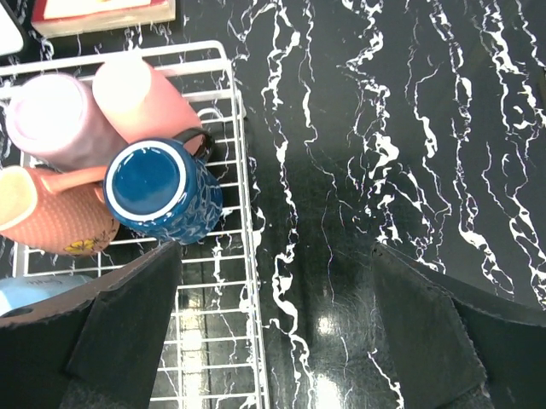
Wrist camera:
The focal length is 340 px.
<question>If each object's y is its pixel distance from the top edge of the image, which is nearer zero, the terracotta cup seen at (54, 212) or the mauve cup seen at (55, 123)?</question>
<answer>the mauve cup</answer>
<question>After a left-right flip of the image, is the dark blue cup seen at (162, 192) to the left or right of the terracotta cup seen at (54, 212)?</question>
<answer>left</answer>
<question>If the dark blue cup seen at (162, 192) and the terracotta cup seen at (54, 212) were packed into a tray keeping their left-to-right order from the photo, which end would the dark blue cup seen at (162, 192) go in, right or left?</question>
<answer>right</answer>
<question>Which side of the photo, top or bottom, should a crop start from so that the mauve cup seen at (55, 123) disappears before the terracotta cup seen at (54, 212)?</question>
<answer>top</answer>
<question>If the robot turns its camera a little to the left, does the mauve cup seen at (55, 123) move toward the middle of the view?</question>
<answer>yes</answer>
